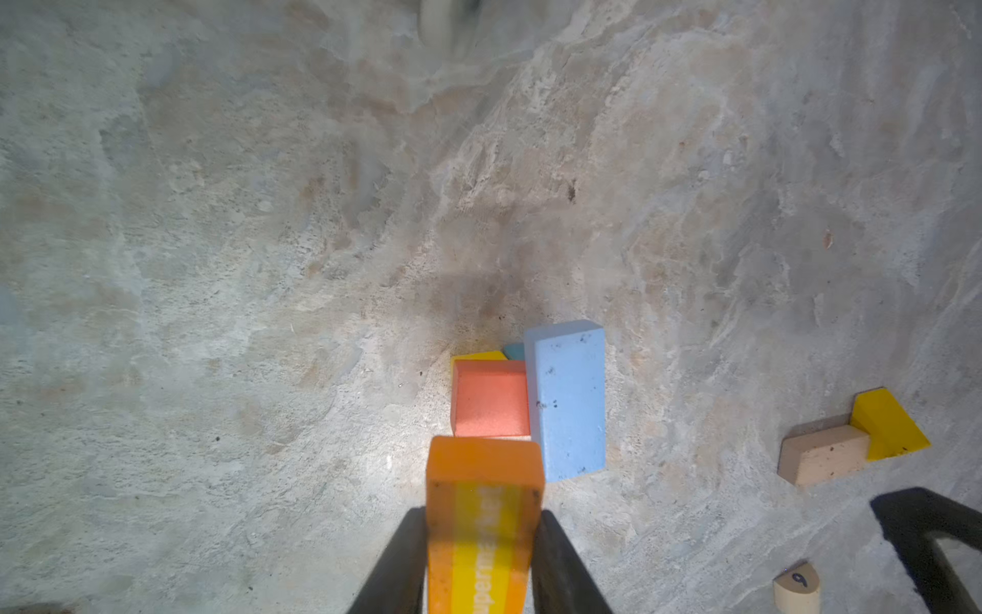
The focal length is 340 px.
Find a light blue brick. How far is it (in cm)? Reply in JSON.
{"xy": [564, 348], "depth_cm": 13.2}
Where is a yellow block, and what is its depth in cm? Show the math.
Position in the image: (486, 476)
Endpoints: (427, 525), (536, 526)
Size in the image = sqrt((536 - 427)^2 + (526 - 525)^2) = 109 px
Physical size: about 2.7 cm
Depth = focal length * physical size / size in the image = 340 * 2.7 / 109 = 8.4 cm
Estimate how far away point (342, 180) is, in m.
0.158
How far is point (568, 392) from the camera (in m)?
0.137
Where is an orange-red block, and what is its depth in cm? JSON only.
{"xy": [489, 397], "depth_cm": 14.7}
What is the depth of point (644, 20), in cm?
16.6
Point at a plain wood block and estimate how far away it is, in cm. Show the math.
Position in the image: (823, 455)
Endpoints: (779, 465), (869, 445)
Size in the image = sqrt((869 - 779)^2 + (465 - 445)^2) = 92 px
Physical size: about 6.4 cm
Depth = focal length * physical size / size in the image = 340 * 6.4 / 92 = 23.7 cm
